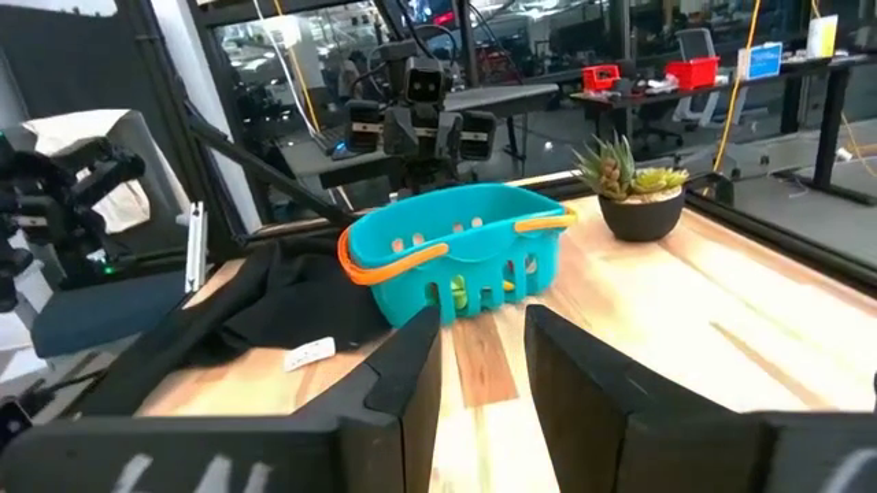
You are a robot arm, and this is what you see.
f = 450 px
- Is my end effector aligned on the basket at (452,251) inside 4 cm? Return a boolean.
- false
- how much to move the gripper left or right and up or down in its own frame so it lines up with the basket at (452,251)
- left: 0.007 m / down: 0.087 m
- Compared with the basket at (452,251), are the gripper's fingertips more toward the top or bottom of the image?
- bottom
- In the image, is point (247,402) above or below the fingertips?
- below
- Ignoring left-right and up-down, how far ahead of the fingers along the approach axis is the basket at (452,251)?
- 0.275 m
